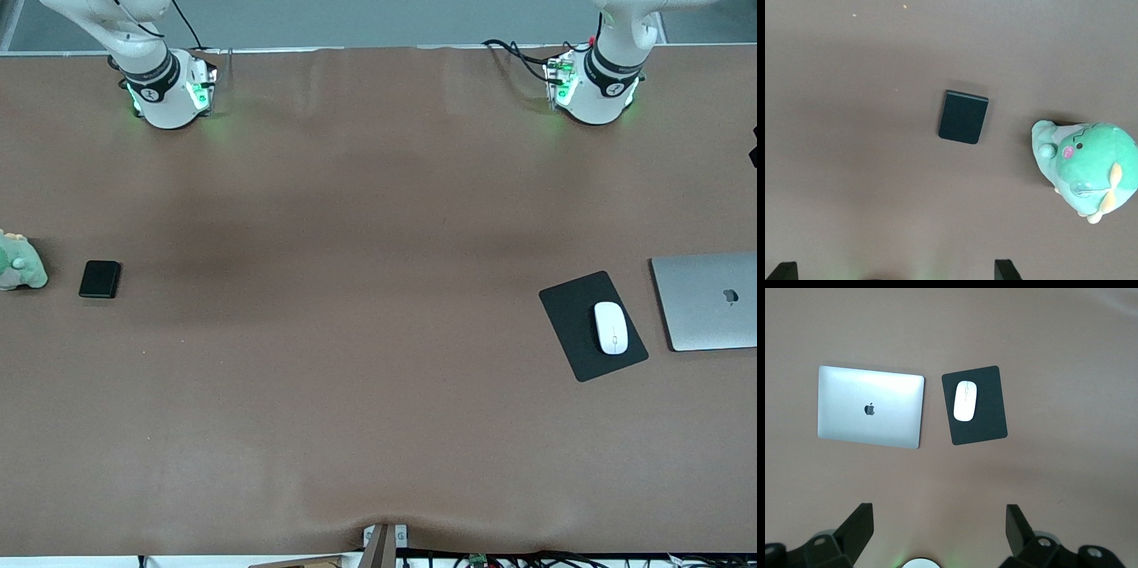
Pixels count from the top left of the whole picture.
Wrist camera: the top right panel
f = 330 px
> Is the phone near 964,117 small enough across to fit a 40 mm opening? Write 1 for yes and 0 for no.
0
